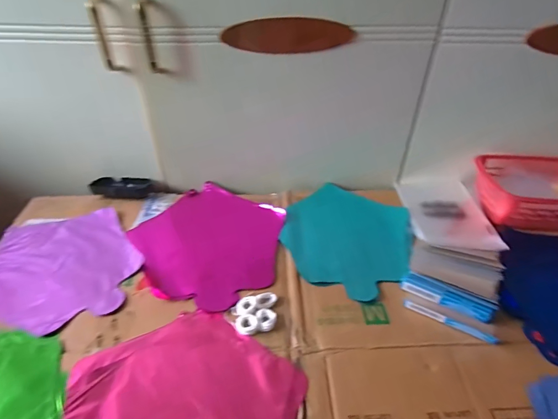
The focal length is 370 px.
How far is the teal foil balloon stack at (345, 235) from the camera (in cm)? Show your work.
Opposite edges: (282, 227), (408, 269)
Real span ≈ 21.7 cm
Span in pixels = √((408 − 282)² + (269 − 227)²) = 133 px
Depth = focal length × real span ÷ span in pixels = 370 × 21.7 ÷ 133 = 60.4 cm
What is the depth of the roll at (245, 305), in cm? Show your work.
Opposite edges: (235, 306), (256, 306)
Real span ≈ 2.9 cm
Span in pixels = 256 − 235 = 21 px
Depth = focal length × real span ÷ span in pixels = 370 × 2.9 ÷ 21 = 51.1 cm
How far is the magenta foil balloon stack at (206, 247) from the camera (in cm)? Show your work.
Opposite edges: (127, 233), (280, 233)
Real span ≈ 24.7 cm
Span in pixels = 280 − 127 = 153 px
Depth = focal length × real span ÷ span in pixels = 370 × 24.7 ÷ 153 = 59.7 cm
